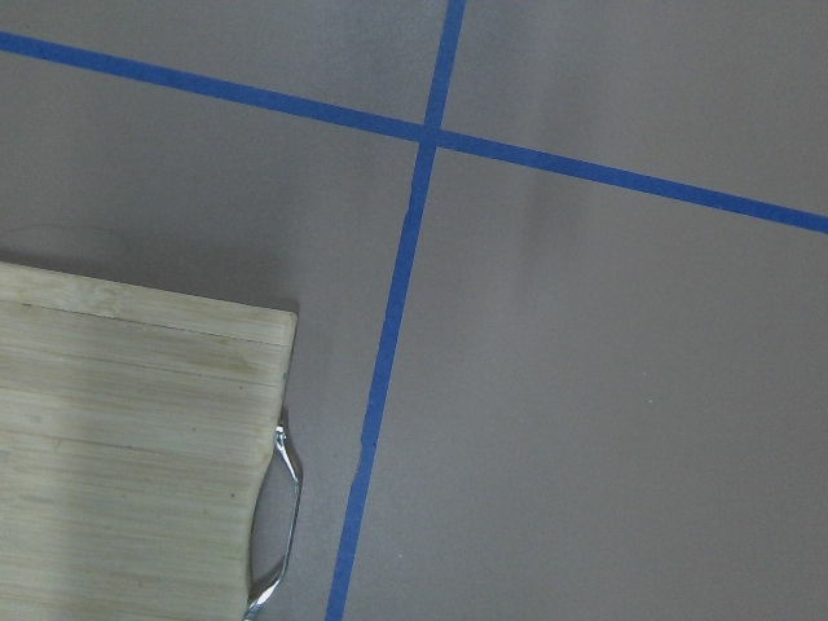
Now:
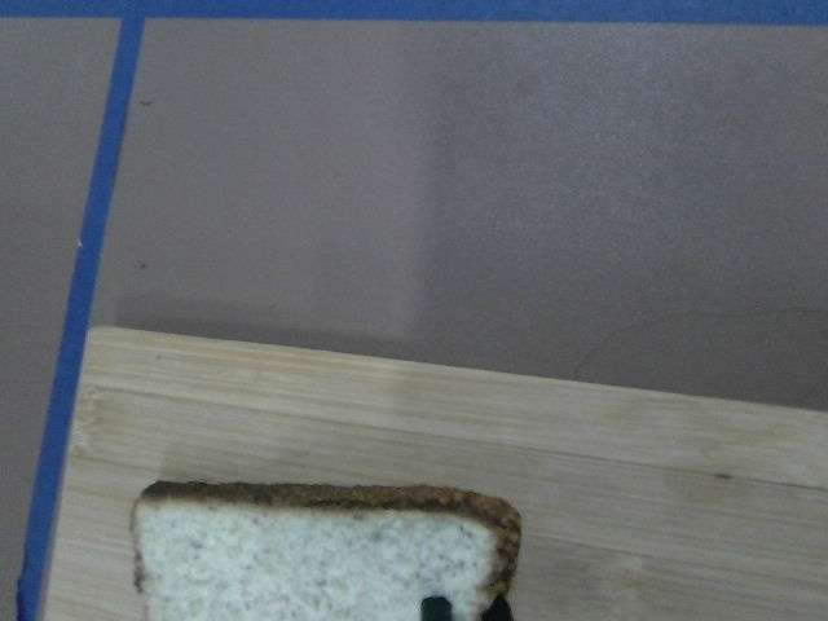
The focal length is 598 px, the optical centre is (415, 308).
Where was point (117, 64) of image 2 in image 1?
out of view
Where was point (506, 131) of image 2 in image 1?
out of view
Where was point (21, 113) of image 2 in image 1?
out of view
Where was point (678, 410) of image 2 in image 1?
[9, 272]
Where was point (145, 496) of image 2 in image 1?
out of view
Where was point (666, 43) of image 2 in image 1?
[46, 70]
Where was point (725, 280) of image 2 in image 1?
[63, 208]
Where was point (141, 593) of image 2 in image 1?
out of view
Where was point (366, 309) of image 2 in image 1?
out of view
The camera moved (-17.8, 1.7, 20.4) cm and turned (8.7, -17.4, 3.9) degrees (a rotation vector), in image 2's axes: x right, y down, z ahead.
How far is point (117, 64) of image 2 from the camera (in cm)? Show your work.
In image 1: out of view, so can't triangulate
Depth ≈ 22.6 cm
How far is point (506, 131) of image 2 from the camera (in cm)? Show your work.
In image 1: out of view, so can't triangulate
Depth ≈ 19.3 cm
